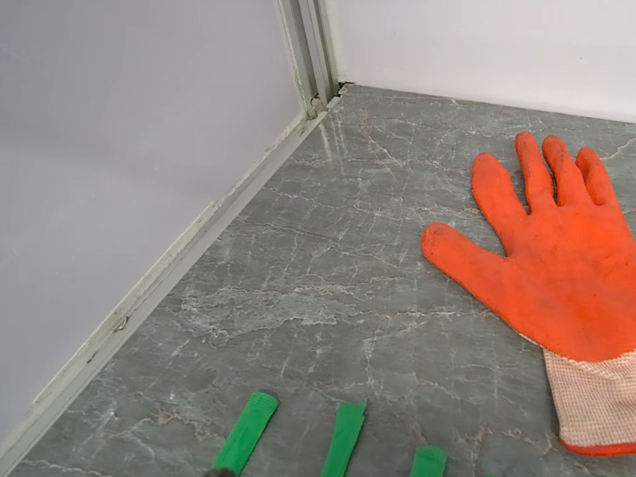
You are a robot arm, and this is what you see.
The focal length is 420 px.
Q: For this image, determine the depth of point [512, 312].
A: The depth is 21.1 cm.
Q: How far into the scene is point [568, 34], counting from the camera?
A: That's 33.5 cm.
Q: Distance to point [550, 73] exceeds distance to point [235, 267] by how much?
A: 6.5 cm more distance.
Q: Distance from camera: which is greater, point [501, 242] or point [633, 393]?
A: Point [501, 242] lies farther out.
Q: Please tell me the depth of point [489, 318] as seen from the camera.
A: Point [489, 318] sits about 22.4 cm away.
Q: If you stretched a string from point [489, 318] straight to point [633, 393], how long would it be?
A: roughly 8.1 cm
